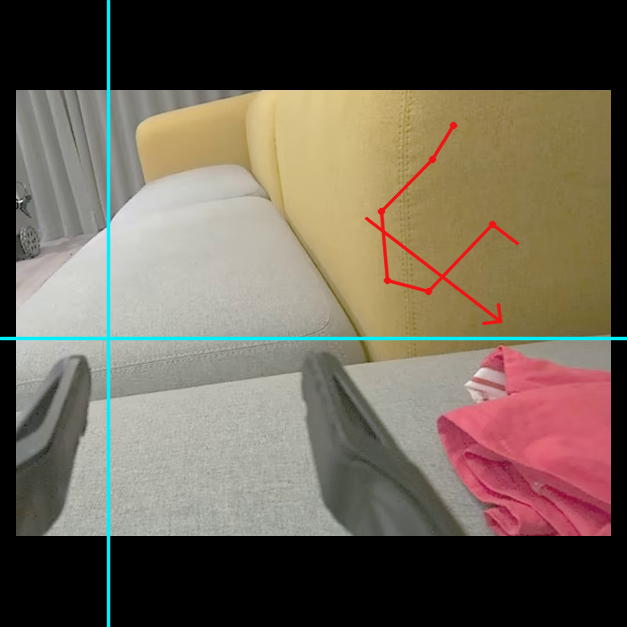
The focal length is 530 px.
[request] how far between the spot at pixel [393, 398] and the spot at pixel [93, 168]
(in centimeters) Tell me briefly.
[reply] Around 365.0 cm.
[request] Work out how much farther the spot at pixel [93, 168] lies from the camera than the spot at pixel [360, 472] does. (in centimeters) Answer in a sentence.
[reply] It's 343.3 cm deeper.
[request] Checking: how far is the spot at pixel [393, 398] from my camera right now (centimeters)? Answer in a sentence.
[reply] I'd say 40.3 cm.
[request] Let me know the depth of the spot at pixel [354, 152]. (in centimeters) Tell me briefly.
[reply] Roughly 63.2 cm from the viewpoint.
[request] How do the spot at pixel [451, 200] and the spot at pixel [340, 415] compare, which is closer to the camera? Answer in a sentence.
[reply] The nearer one is the spot at pixel [340, 415].
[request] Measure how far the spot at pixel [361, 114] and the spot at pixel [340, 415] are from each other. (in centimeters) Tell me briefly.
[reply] Estimated: 56.1 cm.
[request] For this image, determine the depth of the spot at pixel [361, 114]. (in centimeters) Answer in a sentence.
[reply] It's about 60.1 cm away.
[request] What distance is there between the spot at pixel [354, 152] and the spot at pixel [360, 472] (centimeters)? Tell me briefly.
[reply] About 58.8 cm apart.
